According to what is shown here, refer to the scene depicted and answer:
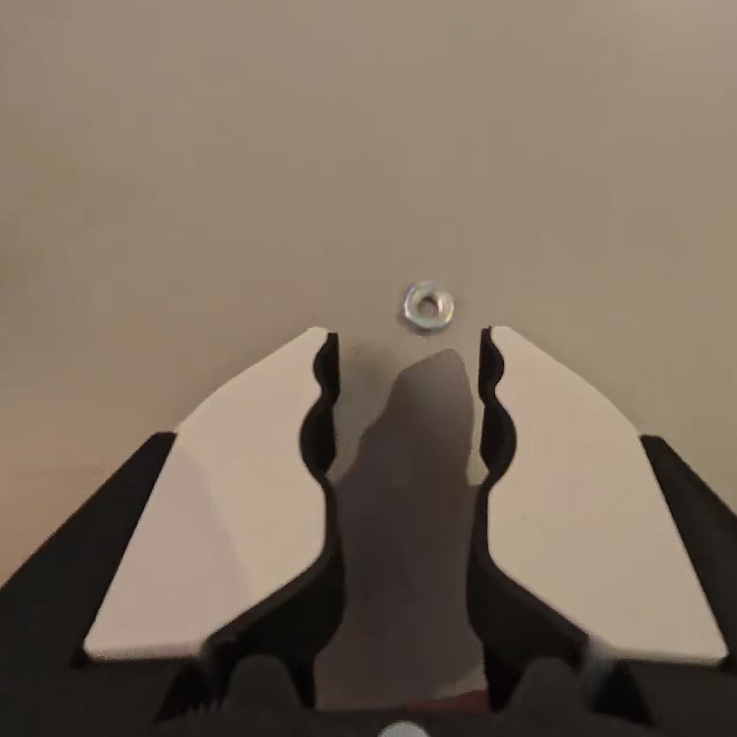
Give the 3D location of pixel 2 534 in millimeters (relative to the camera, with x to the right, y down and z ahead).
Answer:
(-91, 42, 148)

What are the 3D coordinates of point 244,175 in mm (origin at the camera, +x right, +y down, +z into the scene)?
(-34, -56, 165)

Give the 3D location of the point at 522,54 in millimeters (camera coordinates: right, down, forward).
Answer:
(50, -100, 175)

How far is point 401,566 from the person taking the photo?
0.488 feet

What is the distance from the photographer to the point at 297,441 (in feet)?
0.301

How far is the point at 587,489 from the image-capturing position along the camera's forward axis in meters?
0.080

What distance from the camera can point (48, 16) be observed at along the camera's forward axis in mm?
171

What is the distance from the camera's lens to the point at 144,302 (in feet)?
0.520

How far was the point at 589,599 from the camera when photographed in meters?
0.065

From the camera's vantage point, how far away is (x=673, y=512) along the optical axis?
75mm

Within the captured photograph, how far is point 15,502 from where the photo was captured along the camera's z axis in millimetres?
149

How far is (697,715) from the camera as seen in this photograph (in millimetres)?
53
